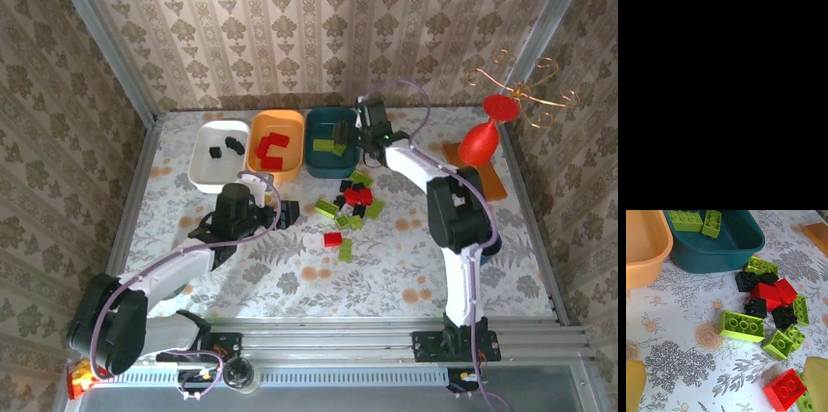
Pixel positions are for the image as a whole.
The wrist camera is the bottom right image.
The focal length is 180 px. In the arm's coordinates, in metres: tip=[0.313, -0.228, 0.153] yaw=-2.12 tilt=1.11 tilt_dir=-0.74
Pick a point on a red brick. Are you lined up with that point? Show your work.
Red brick: pixel (784, 389)
Where the gripper would land if lowered straight down: (681, 399)
Gap right in the picture ≈ 0.126 m
Gap up in the picture ≈ 0.013 m
Picture right, in the arm's axes = (cos(yaw), sin(yaw)) = (cos(-2.12), sin(-2.12)) = (-0.522, -0.853)
Picture up, in the arm's axes = (-sin(yaw), cos(yaw)) = (0.853, -0.522)
Move = gap right × picture right + gap up × picture up = 0.126 × (-0.522, -0.853) + 0.013 × (0.853, -0.522) = (-0.055, -0.114) m
New position = tip + move = (0.313, -0.228) + (-0.055, -0.114) = (0.258, -0.342) m
Length of the move = √((-0.055)² + (-0.114)²) = 0.127 m
Lined up (within 0.02 m)? 0.127 ≥ 0.02, so no
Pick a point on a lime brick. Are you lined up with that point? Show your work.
Lime brick: pixel (741, 325)
Where the gripper would land if lowered straight down: (681, 399)
Gap right in the picture ≈ 0.075 m
Gap up in the picture ≈ 0.099 m
Picture right, in the arm's axes = (cos(yaw), sin(yaw)) = (cos(-2.12), sin(-2.12)) = (-0.522, -0.853)
Picture up, in the arm's axes = (-sin(yaw), cos(yaw)) = (0.853, -0.522)
Move = gap right × picture right + gap up × picture up = 0.075 × (-0.522, -0.853) + 0.099 × (0.853, -0.522) = (0.045, -0.116) m
New position = tip + move = (0.313, -0.228) + (0.045, -0.116) = (0.358, -0.344) m
Length of the move = √(0.045² + (-0.116)²) = 0.124 m
Lined up (within 0.02 m)? 0.124 ≥ 0.02, so no
